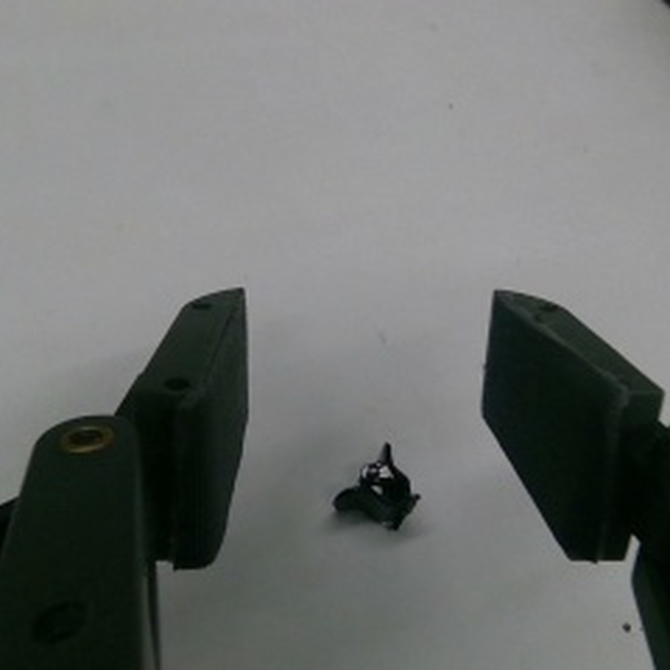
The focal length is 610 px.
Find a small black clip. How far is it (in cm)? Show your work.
Location: (386, 498)
Endpoints: (360, 475), (404, 514)
Apparent size = sqrt((404 - 360)**2 + (514 - 475)**2) = 59 px
Actual size ~ 1.1 cm
Depth = focal length * actual size / apparent size = 610 * 1.1 / 59 = 11.4 cm
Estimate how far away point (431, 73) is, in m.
0.210
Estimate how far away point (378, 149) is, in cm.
18.5
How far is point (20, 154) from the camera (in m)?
0.162
